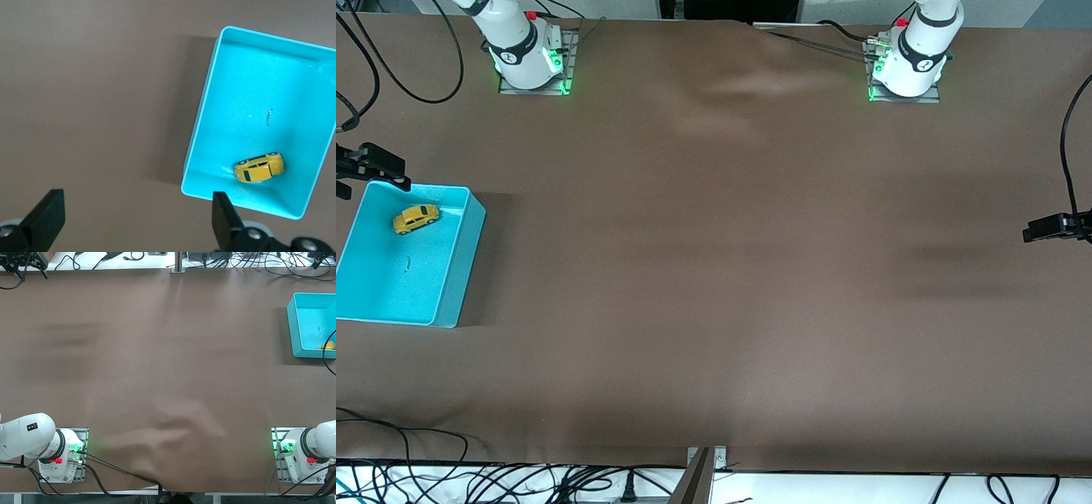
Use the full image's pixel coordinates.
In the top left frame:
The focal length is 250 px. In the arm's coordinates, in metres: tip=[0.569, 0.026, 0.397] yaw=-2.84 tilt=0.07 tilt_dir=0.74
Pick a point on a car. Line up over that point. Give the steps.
Car: at (260, 167)
Spot straight below the gripper: (162, 104)
Error right in the image ≈ 0.209 m
Error up in the image ≈ -0.132 m
Image right, in the arm's axes = (cos(yaw), sin(yaw)) = (cos(-2.84), sin(-2.84)) = (-0.955, -0.297)
Image up, in the arm's axes = (-sin(yaw), cos(yaw)) = (0.297, -0.955)
Move = error right * image right + error up * image up = 0.209 * (-0.955, -0.297) + (-0.132) * (0.297, -0.955) = (-0.239, 0.064) m
Goal = tip + move = (0.569, 0.026) + (-0.239, 0.064) = (0.330, 0.090) m
Distance to move = sqrt((-0.239)^2 + 0.064^2) = 0.247 m
Lined up before the move (within 0.02 m)? 0.247 >= 0.02, so no
